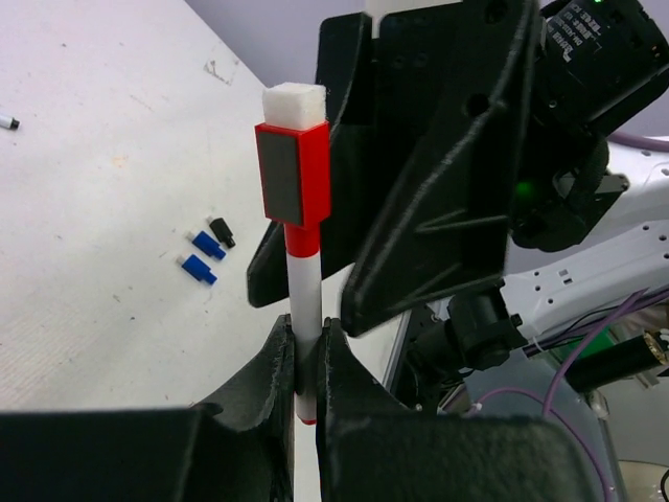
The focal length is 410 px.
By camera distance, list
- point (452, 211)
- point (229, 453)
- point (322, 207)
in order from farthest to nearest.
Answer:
point (452, 211) > point (322, 207) > point (229, 453)

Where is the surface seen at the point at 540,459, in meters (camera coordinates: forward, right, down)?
(0.031, 0.015, 0.016)

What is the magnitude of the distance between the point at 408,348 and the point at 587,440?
1.616 ft

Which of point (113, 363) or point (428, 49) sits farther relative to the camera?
point (113, 363)

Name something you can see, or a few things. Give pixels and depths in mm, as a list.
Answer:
- blocky red plastic pen cap (296,172): 93 mm
- small white block (293,105): 87 mm
- thin white plastic pen barrel (304,288): 113 mm
- white table (93,209): 351 mm

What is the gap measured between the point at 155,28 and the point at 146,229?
345 mm

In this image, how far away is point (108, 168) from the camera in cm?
38.3

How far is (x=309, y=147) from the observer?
9.2 centimetres

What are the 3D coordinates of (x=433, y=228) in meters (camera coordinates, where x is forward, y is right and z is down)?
(0.129, 0.029, -0.008)

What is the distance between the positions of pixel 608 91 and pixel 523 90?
8.7cm

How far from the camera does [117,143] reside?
40.7 centimetres

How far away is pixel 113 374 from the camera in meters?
0.294

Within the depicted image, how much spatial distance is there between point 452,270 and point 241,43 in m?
0.699

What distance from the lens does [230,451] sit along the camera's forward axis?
0.041m

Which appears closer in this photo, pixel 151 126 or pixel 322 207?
pixel 322 207

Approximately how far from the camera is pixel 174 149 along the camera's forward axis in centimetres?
45.5

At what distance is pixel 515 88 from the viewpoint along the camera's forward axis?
0.401 ft

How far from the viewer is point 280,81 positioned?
0.713 meters
